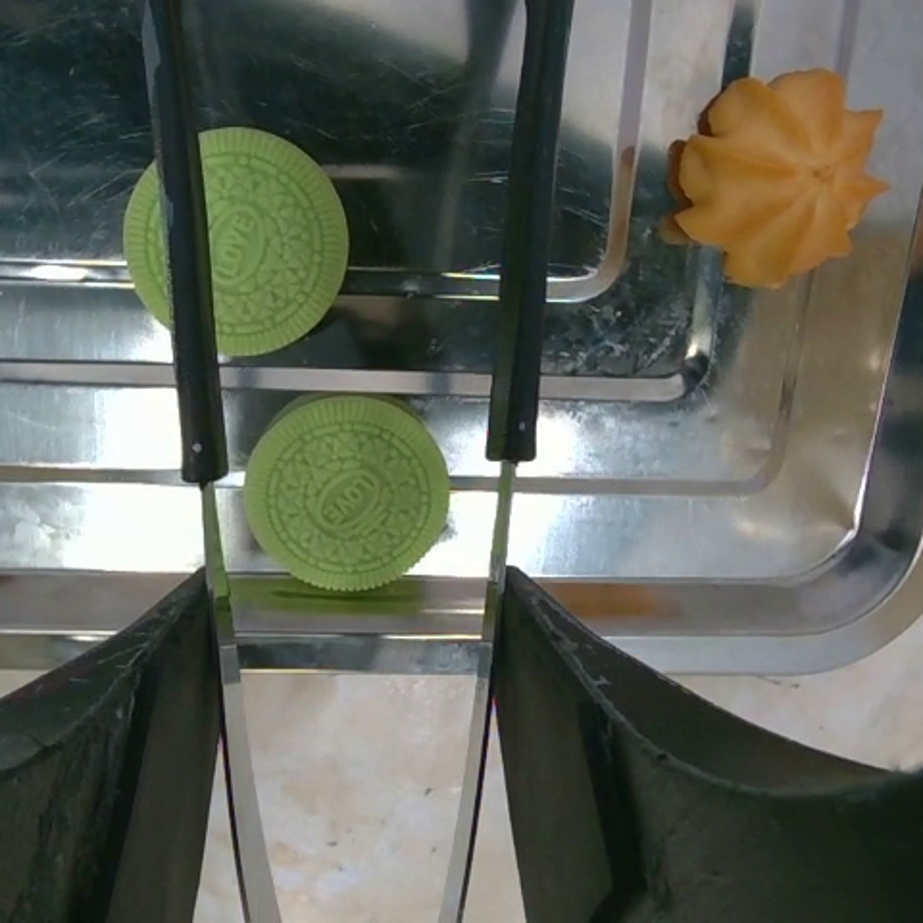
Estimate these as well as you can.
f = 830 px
To put the steel tray at pixel <912, 539> dead centre, is aiming the camera a bit more to the right the correct fix?
A) no
B) yes
B) yes
If the steel tray at pixel <912, 539> were nudged toward the picture's centre line, which way would it travel, right or left?
A) left
B) right
A) left
